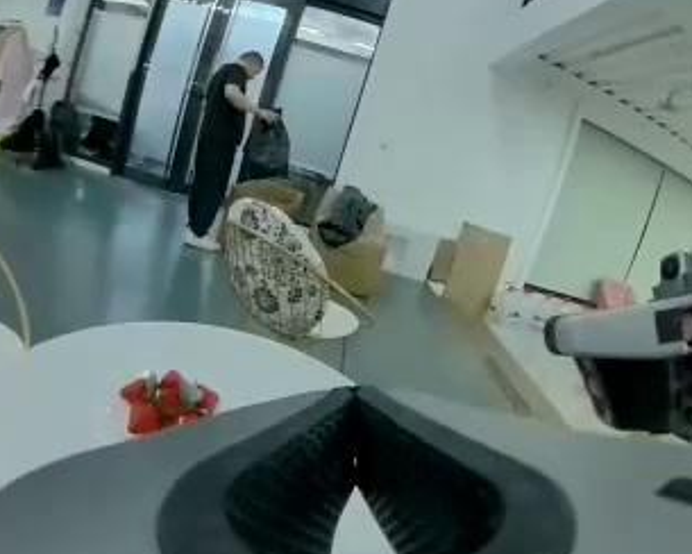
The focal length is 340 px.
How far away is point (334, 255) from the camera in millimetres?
2490

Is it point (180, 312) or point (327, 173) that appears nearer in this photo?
point (180, 312)

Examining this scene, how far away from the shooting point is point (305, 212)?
3059 mm

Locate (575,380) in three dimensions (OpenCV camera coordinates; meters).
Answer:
(2.167, 1.044, 2.932)

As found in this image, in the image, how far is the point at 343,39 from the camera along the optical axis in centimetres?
301.3

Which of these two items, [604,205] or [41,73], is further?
[604,205]

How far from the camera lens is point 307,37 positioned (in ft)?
9.814

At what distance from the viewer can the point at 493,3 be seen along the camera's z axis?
2.667 metres

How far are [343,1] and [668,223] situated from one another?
5.182 metres

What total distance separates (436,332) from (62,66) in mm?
4631

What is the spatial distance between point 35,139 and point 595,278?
6.690m

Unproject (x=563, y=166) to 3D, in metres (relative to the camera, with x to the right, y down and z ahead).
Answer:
(2.443, -1.165, 3.320)

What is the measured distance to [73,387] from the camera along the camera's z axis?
0.342 metres

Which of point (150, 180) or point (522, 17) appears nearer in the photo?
point (522, 17)

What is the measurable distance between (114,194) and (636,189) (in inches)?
239.54

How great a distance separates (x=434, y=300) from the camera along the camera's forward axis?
326.9 centimetres

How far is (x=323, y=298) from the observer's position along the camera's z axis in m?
0.838
